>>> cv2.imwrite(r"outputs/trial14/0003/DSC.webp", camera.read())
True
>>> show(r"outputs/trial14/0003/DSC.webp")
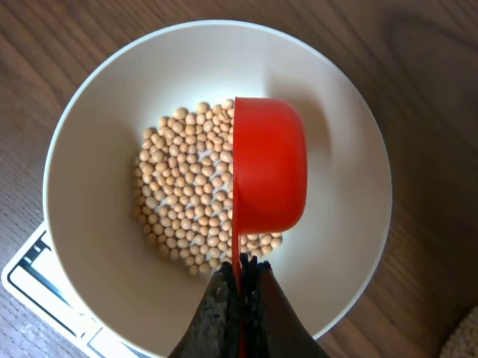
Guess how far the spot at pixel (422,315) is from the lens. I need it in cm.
It's about 27.4 cm away.
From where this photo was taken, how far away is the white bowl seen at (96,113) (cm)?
The white bowl seen at (96,113) sits about 16.0 cm away.
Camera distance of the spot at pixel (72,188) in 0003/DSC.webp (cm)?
The camera is 15.8 cm from the spot at pixel (72,188) in 0003/DSC.webp.
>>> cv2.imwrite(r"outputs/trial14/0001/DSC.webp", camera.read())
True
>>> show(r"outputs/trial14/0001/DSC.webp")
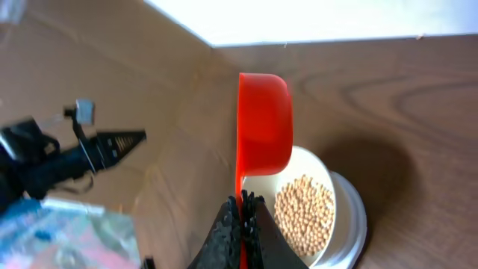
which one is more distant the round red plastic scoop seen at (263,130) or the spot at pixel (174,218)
That's the spot at pixel (174,218).
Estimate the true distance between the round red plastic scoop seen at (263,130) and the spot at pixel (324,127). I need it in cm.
~37.2 cm
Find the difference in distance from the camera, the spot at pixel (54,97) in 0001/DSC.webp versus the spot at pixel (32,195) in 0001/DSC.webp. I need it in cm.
Looks like 42.0 cm.
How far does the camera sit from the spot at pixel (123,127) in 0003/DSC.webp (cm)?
The camera is 18.7 cm from the spot at pixel (123,127) in 0003/DSC.webp.
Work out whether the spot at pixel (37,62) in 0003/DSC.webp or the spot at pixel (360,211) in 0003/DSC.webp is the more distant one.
Looks like the spot at pixel (37,62) in 0003/DSC.webp.
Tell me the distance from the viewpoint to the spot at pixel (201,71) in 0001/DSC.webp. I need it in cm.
The depth is 100.7 cm.
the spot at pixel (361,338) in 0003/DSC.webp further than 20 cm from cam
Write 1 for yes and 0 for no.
1
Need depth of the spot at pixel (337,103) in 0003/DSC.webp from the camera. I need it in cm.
Approximately 17.0 cm.
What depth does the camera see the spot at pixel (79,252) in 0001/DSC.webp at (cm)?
It's 102.1 cm away.
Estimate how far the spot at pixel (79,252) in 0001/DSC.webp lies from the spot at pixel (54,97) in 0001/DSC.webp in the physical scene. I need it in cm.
Looks like 66.2 cm.
